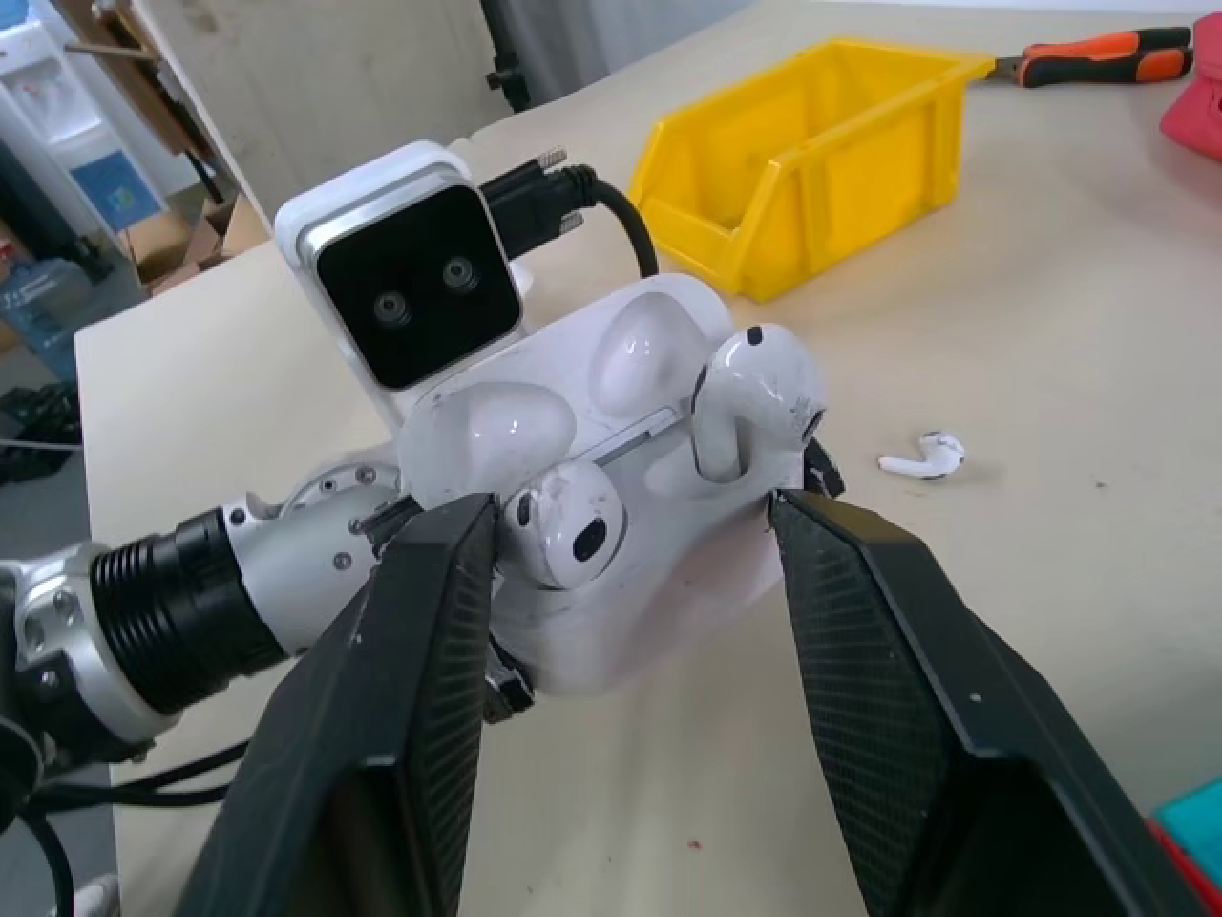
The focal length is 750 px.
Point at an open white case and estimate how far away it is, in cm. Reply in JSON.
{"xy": [650, 574], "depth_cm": 11.3}
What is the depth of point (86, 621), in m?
0.187
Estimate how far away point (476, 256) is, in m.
0.174
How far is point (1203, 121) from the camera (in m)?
0.394
